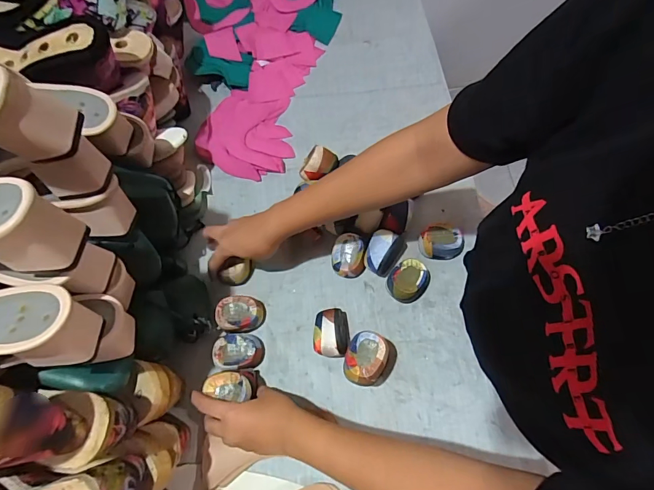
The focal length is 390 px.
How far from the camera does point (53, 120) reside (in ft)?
1.07

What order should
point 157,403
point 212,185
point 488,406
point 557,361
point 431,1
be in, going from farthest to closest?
point 431,1 > point 212,185 > point 488,406 > point 157,403 > point 557,361

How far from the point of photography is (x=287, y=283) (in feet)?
1.93

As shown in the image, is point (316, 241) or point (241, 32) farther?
point (241, 32)

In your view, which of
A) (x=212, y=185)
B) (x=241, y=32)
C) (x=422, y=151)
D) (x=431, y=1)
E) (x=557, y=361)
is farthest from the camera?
(x=431, y=1)

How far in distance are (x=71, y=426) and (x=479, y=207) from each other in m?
0.56

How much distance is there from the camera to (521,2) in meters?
1.26

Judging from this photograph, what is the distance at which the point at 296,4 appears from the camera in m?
0.74

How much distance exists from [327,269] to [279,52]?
1.354 ft

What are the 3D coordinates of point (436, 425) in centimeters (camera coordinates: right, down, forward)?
(14.2, 23.4, 49.5)

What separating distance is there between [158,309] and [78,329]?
0.444 ft

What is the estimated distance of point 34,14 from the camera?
50.6 cm

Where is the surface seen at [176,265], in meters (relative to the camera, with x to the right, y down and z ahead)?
(-0.211, 0.029, 0.563)

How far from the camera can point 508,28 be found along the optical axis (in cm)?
134.1

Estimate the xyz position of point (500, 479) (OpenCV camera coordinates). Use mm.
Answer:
(138, 187, 301)

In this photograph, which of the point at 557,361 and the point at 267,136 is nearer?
the point at 557,361

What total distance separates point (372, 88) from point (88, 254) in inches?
20.18

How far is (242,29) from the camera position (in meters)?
0.72

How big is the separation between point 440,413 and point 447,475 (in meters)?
0.18

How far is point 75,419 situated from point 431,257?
0.45m

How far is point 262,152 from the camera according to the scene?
0.65 m

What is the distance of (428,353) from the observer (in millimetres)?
528

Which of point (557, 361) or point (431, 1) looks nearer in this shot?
point (557, 361)
